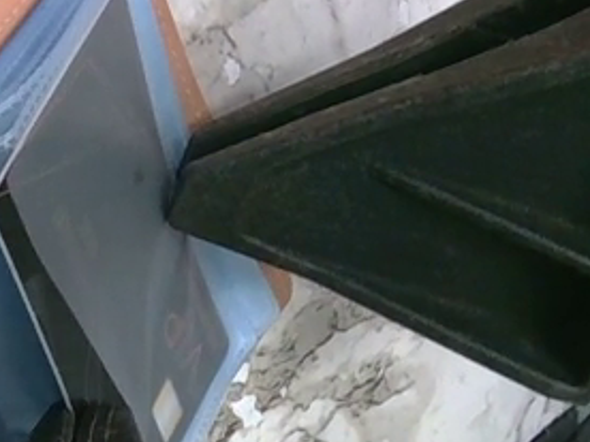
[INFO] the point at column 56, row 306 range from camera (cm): 14.5
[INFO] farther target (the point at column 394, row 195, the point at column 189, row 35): point at column 189, row 35
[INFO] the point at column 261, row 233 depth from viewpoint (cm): 17.0
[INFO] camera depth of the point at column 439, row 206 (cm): 16.5
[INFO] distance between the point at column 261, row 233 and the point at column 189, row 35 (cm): 4.9
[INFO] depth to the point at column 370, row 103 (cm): 16.0
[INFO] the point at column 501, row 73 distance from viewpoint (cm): 15.3
